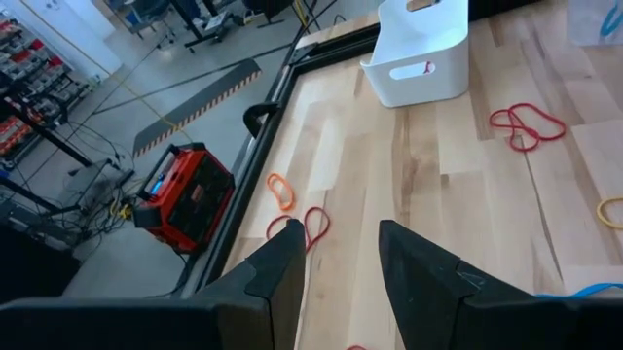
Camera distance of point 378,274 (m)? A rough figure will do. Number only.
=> 0.32
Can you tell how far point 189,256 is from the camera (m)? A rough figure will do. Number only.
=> 1.74
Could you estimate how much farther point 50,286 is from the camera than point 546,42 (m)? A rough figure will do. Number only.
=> 1.60
